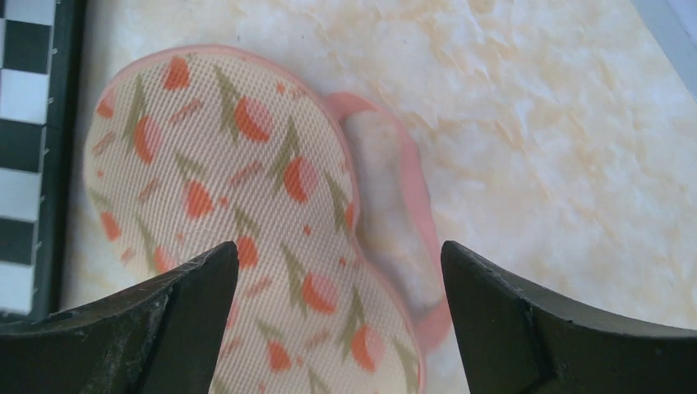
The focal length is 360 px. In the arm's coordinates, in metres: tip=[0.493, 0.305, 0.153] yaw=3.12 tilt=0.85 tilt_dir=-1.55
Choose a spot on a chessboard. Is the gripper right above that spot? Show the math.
Chessboard: pixel (42, 24)
Going straight down, the gripper lands at: (347, 227)
Error right in the image ≈ -0.219 m
Error up in the image ≈ 0.142 m
Image right, in the arm's axes = (cos(yaw), sin(yaw)) = (cos(3.12), sin(3.12)) = (-1.000, 0.022)
Image up, in the arm's axes = (-sin(yaw), cos(yaw)) = (-0.022, -1.000)
Move = error right * image right + error up * image up = -0.219 * (-1.000, 0.022) + 0.142 * (-0.022, -1.000) = (0.216, -0.147) m
Target = tip + move = (0.493, 0.305) + (0.216, -0.147) = (0.709, 0.158) m
Length of the move = sqrt(0.216^2 + (-0.147)^2) = 0.261 m
Lined up (within 0.02 m)? 0.261 >= 0.02, so no
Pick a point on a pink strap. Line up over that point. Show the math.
Pink strap: pixel (344, 103)
Going straight down, the gripper lands at: (347, 227)
Error right in the image ≈ -0.003 m
Error up in the image ≈ 0.090 m
Image right, in the arm's axes = (cos(yaw), sin(yaw)) = (cos(3.12), sin(3.12)) = (-1.000, 0.022)
Image up, in the arm's axes = (-sin(yaw), cos(yaw)) = (-0.022, -1.000)
Move = error right * image right + error up * image up = -0.003 * (-1.000, 0.022) + 0.090 * (-0.022, -1.000) = (0.001, -0.090) m
Target = tip + move = (0.493, 0.305) + (0.001, -0.090) = (0.494, 0.215) m
Length of the move = sqrt(0.001^2 + (-0.090)^2) = 0.090 m
Lined up before the move (within 0.02 m)? 0.090 >= 0.02, so no
